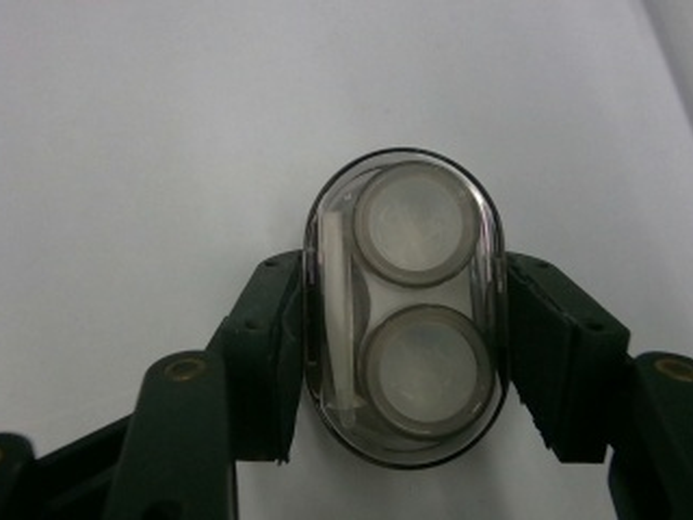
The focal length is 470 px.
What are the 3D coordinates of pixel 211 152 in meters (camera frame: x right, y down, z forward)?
(-0.033, -0.026, 0.117)

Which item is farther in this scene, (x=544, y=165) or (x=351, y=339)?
(x=544, y=165)

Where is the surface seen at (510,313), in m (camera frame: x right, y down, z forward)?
(0.029, 0.010, 0.084)

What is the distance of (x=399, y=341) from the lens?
0.080 meters

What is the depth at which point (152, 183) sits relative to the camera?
0.381 feet

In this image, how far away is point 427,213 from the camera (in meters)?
0.083

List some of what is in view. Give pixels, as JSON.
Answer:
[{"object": "small clear oval case", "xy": [401, 315]}]

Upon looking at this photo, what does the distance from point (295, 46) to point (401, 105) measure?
3.1cm

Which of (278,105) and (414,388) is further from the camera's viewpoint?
(278,105)

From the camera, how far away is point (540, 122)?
0.116 metres

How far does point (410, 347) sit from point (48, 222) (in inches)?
3.67

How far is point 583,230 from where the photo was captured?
0.113 meters

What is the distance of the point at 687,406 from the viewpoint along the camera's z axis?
2.17 inches

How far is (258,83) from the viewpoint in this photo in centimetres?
11.8

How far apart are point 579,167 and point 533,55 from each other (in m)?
0.031

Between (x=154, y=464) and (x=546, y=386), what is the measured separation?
2.22 inches

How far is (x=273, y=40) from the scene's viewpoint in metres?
0.120
